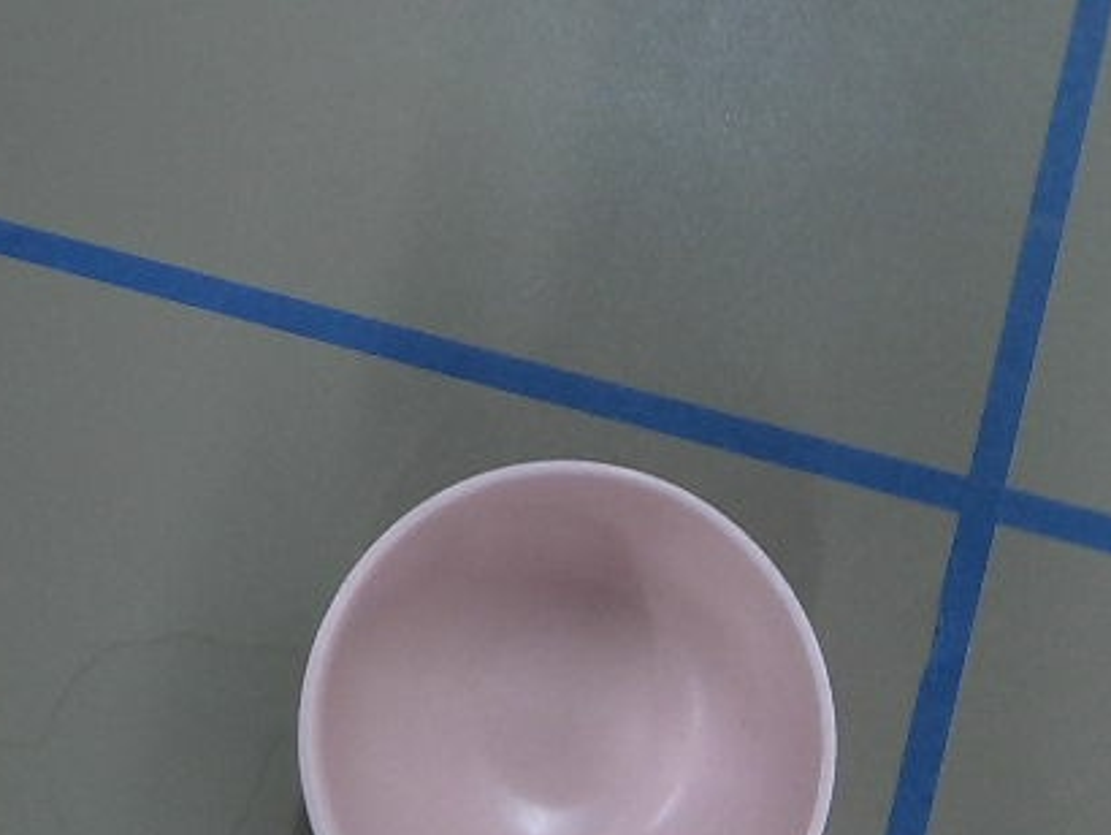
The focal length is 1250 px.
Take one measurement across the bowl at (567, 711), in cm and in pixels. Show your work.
Real size ≈ 12.1 cm
Edge pixels: (299, 740), (833, 740)
Size in pixels = 833 - 299 = 534 px
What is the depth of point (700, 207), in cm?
35.7
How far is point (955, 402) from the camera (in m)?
0.345
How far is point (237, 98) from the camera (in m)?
0.371
